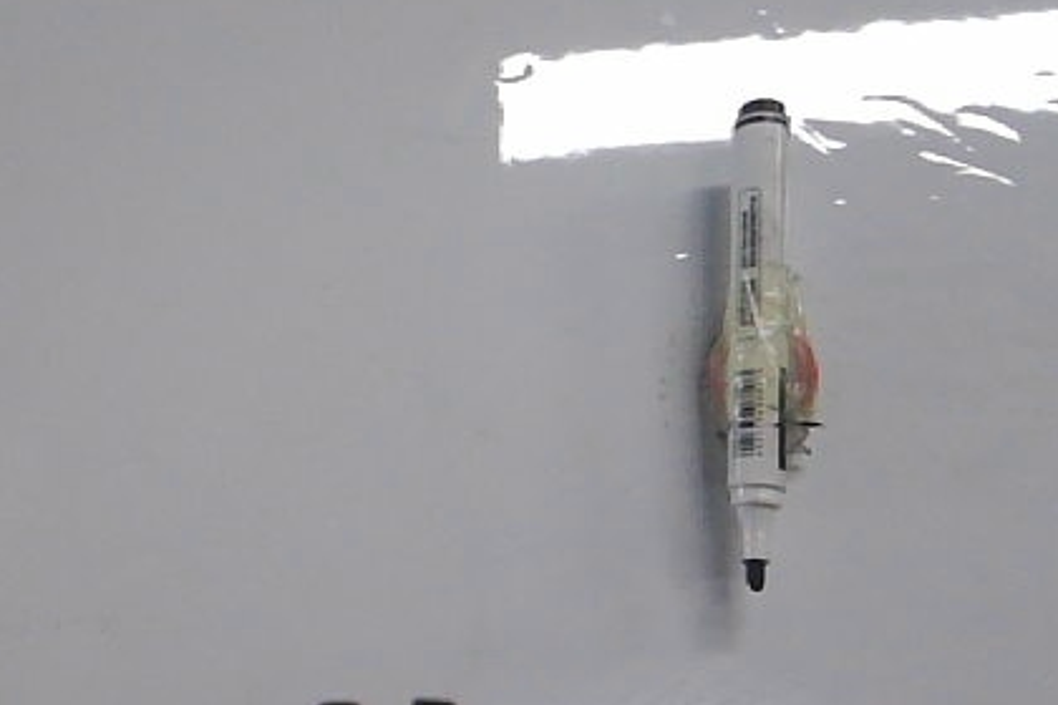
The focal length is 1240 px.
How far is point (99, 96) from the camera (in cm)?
38.1
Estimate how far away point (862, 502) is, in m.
0.338
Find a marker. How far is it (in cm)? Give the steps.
Position in the image: (767, 373)
Edges: (713, 350), (808, 338)
Size in pixels = √((808 - 713)² + (350 - 338)²) = 96 px
Physical size ≈ 2.5 cm
Depth = focal length · physical size / size in pixels = 1240 · 2.5 / 96 = 32.3 cm
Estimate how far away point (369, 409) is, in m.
0.349
